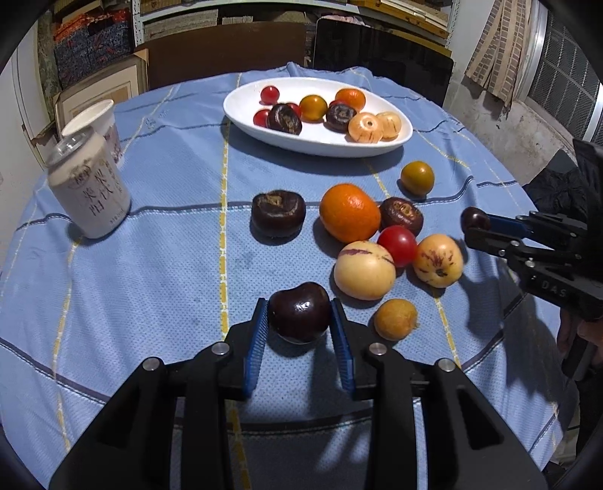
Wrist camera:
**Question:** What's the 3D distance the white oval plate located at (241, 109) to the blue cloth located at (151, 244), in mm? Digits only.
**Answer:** 222

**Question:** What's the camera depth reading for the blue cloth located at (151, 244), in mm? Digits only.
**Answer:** 161

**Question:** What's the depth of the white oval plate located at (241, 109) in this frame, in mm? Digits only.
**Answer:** 272

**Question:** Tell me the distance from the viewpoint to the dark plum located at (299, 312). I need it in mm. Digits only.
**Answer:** 108

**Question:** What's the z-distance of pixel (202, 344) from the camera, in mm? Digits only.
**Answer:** 126

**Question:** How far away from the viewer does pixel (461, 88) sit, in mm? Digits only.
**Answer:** 1023

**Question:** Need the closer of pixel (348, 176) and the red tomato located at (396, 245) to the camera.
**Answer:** red tomato located at (396, 245)

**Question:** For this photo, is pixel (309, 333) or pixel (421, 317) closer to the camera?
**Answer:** pixel (309, 333)

